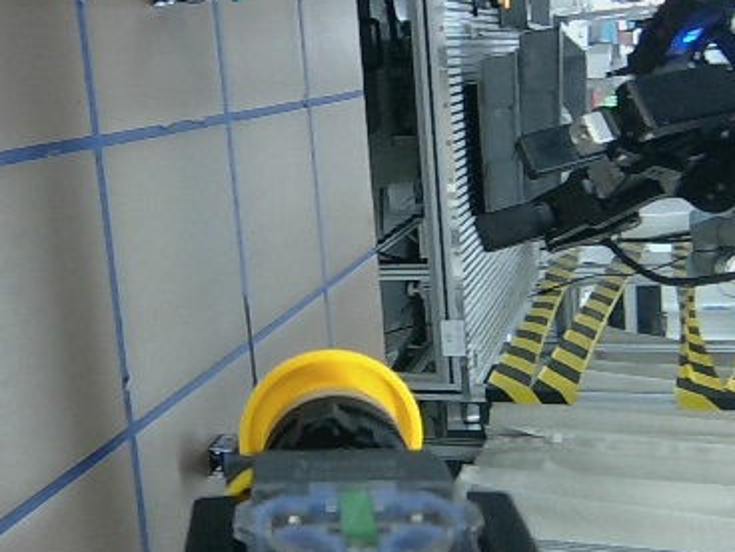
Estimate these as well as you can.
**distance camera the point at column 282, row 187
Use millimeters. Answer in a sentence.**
Looking through the camera, the point at column 282, row 187 is about 1082 mm away.

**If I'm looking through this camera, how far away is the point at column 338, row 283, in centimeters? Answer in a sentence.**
Looking through the camera, the point at column 338, row 283 is about 126.4 cm away.

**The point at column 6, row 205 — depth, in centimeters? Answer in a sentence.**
The distance between the lens and the point at column 6, row 205 is 61.3 cm.

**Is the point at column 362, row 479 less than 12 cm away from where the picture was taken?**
No.

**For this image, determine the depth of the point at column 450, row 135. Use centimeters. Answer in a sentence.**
The range from the camera to the point at column 450, row 135 is 193.1 cm.

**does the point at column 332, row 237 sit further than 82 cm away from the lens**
Yes.

